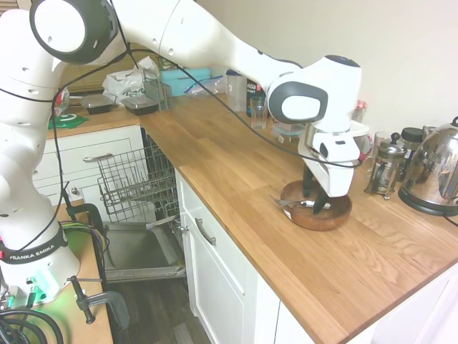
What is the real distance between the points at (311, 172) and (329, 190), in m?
0.131
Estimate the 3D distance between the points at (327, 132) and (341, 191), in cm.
12.1
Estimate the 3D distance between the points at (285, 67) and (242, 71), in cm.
9.1
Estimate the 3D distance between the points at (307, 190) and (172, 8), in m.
0.505
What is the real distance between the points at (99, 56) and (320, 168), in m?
0.474
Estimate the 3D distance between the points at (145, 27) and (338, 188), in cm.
45.4
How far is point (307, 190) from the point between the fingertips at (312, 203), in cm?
3.6
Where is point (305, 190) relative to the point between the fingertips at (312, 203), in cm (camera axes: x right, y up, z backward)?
-1.2, 3.1, -1.6
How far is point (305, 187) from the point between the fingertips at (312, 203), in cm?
4.3
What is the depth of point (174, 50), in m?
0.469
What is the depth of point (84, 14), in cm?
39.9
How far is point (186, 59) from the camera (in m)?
0.482
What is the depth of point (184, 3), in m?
0.445
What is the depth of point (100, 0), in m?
0.415
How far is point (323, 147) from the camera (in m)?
0.546
